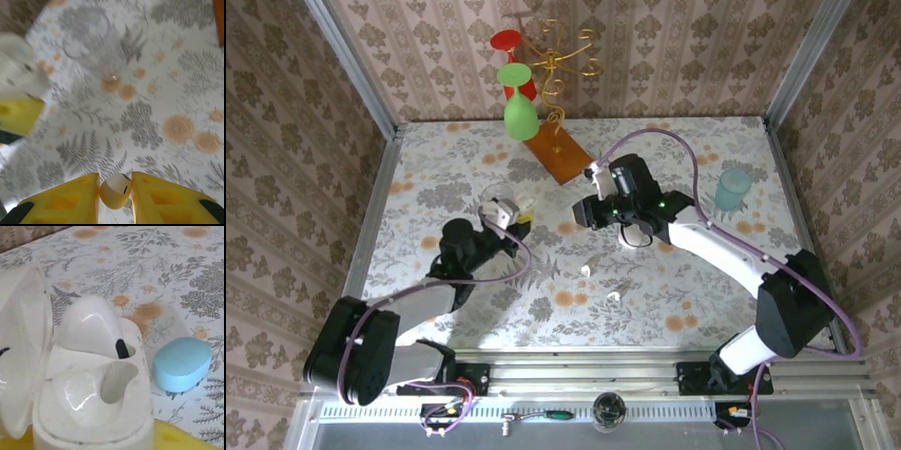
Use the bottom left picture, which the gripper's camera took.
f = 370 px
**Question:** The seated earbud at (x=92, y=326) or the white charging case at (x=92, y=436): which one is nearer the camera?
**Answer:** white charging case

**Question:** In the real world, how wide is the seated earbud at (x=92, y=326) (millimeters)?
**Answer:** 13

